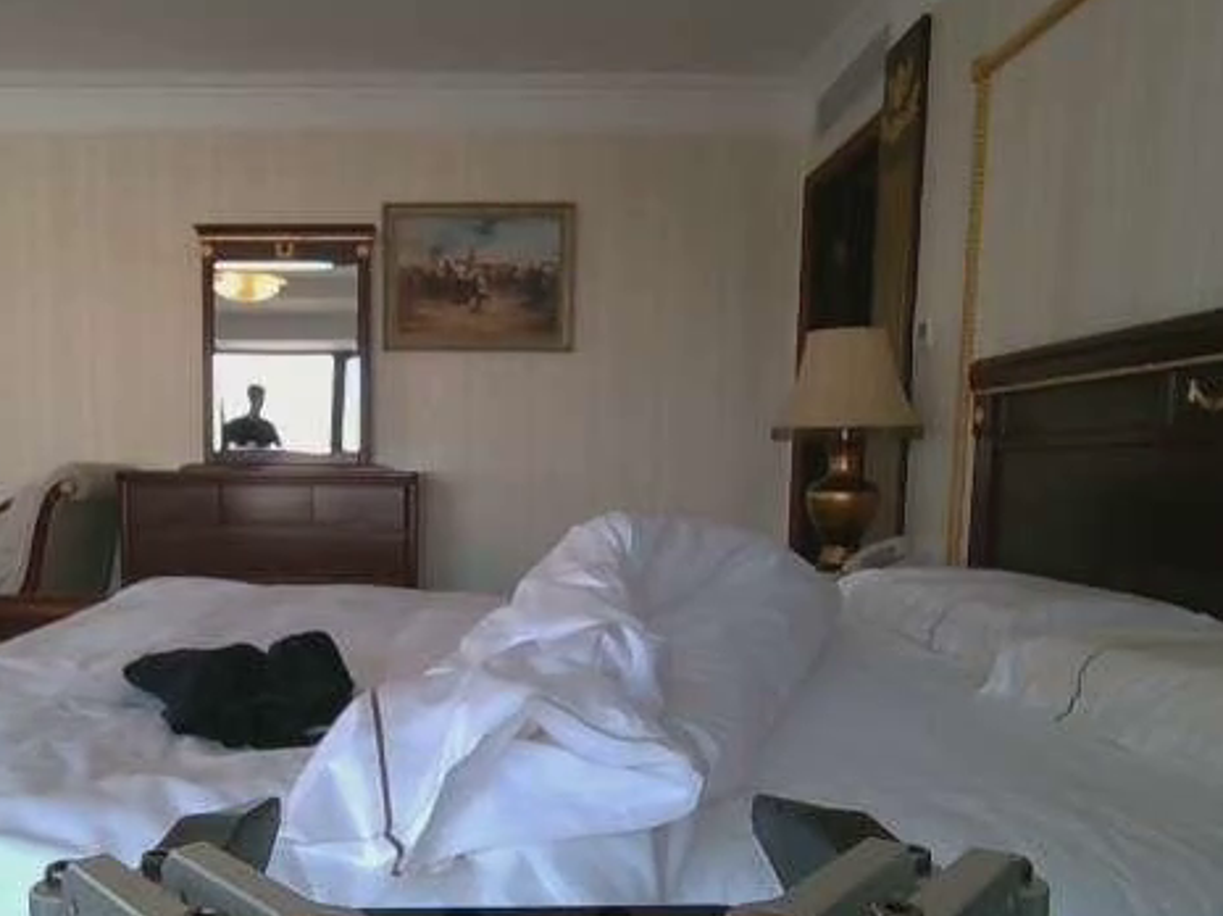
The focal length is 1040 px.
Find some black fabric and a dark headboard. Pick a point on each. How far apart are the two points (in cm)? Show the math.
Black fabric: pixel (238, 696), depth ≈ 119.9 cm
Dark headboard: pixel (1137, 448), depth ≈ 202.3 cm
Gap across the image ≈ 163.4 cm
Depth gap = 202.3 - 119.9 = 82.4 cm
Distance = √(gap across the image² + depth gap²) = √(163.4² + 82.4²) = 183.0 cm
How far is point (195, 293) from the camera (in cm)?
435.8
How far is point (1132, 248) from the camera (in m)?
2.11
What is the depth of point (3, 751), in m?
1.05
